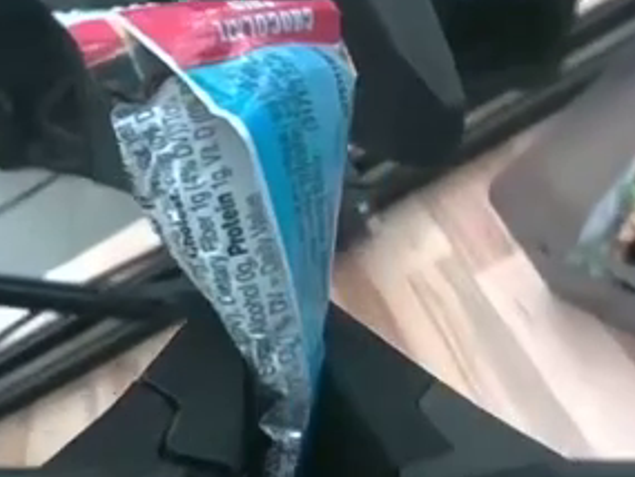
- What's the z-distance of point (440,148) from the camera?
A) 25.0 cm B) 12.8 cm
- B)
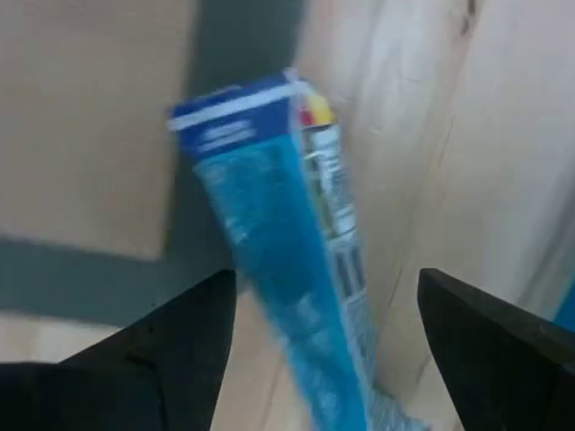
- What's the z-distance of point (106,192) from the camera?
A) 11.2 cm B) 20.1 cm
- A)
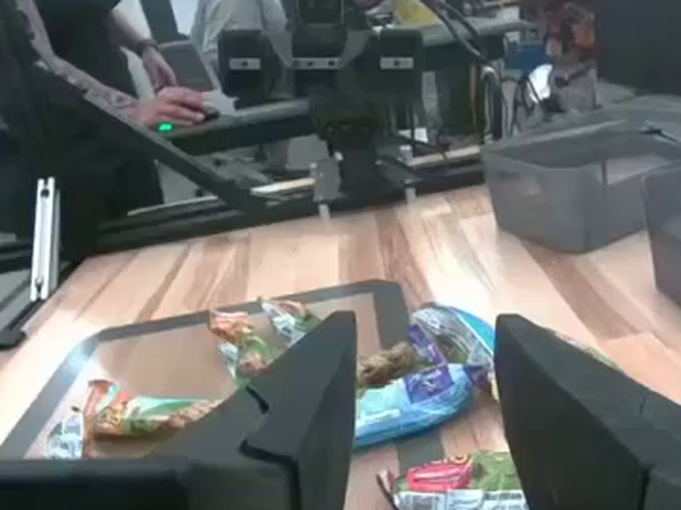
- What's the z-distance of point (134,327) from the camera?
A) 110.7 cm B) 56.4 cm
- B)
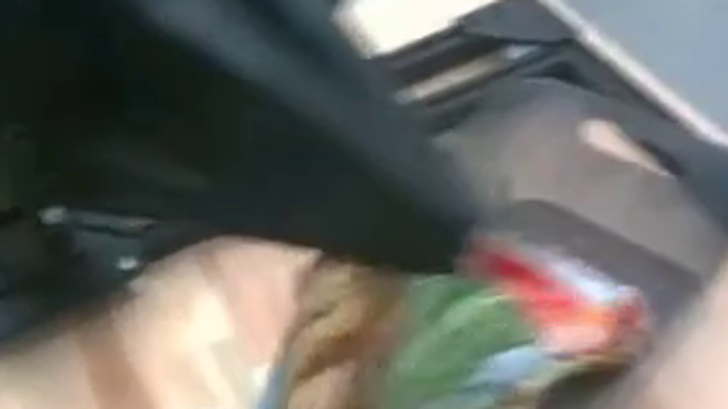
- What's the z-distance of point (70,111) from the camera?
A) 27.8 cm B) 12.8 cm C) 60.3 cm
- B)
